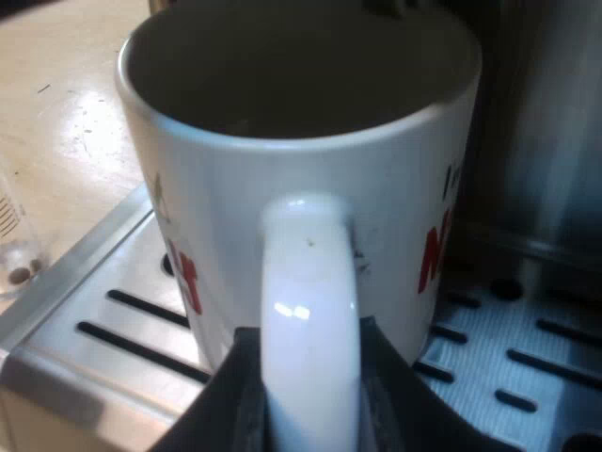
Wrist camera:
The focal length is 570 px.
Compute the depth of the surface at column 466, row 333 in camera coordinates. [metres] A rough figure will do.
roughly 0.19 metres
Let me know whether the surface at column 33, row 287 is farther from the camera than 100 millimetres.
yes
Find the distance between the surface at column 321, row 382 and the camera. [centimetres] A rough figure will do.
roughly 9 centimetres
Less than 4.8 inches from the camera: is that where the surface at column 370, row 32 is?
no
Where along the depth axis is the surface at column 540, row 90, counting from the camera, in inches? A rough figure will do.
roughly 7 inches
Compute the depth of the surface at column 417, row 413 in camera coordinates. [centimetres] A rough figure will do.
roughly 8 centimetres
